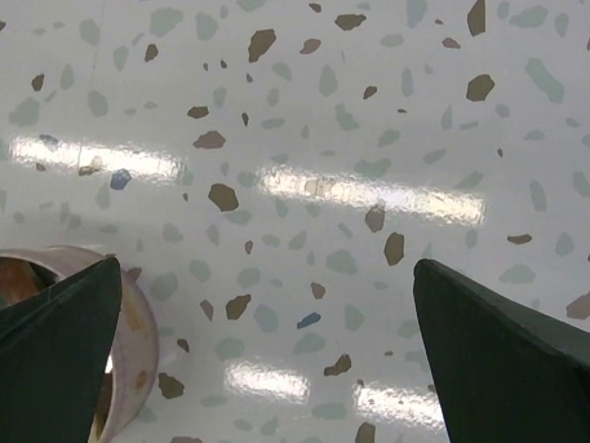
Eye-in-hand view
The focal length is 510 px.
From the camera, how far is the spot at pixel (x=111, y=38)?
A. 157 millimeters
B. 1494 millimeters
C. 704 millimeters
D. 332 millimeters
D. 332 millimeters
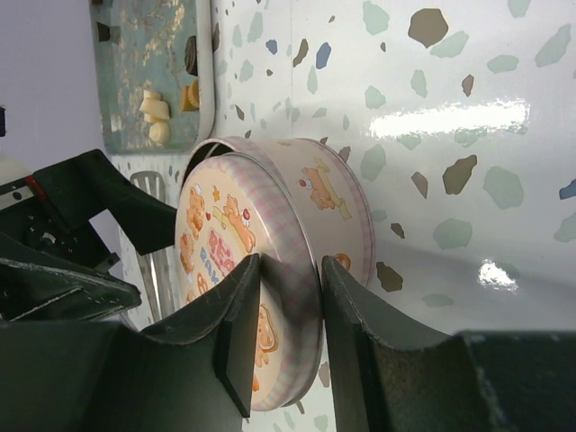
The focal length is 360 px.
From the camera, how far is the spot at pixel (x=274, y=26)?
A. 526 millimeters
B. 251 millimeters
B. 251 millimeters
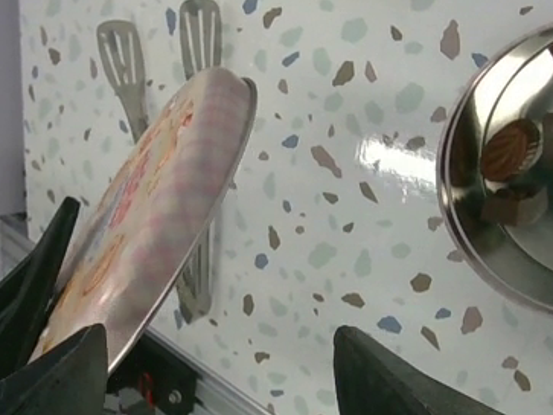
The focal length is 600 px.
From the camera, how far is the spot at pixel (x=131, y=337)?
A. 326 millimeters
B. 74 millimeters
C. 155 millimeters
C. 155 millimeters
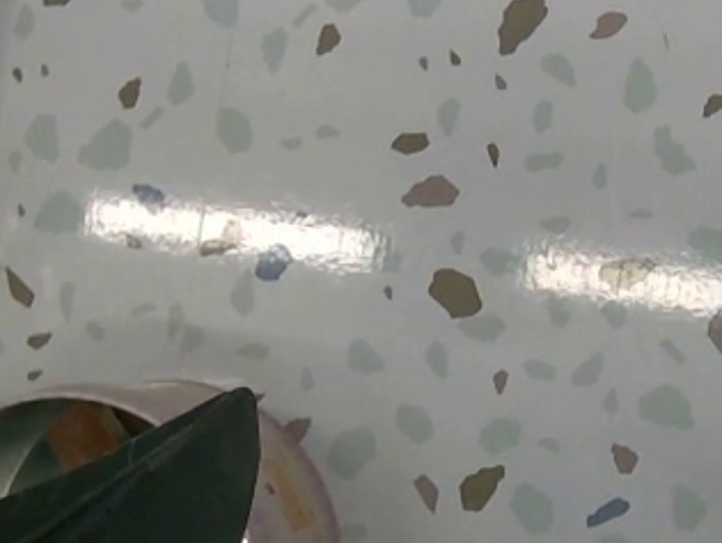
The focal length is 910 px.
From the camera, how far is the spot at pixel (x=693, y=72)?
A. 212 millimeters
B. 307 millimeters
B. 307 millimeters
